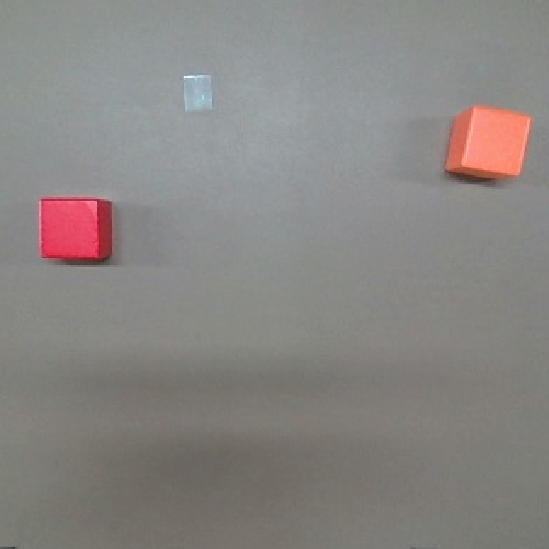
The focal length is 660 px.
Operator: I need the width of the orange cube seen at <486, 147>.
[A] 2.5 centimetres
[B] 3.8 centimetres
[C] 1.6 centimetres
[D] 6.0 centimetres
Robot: [D]
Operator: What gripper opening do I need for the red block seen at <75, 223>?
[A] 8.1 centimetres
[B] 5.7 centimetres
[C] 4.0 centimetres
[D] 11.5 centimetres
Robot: [B]
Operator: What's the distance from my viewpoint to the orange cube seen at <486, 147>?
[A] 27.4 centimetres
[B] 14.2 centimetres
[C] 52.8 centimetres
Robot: [C]
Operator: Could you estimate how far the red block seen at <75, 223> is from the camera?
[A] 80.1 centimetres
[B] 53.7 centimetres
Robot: [B]
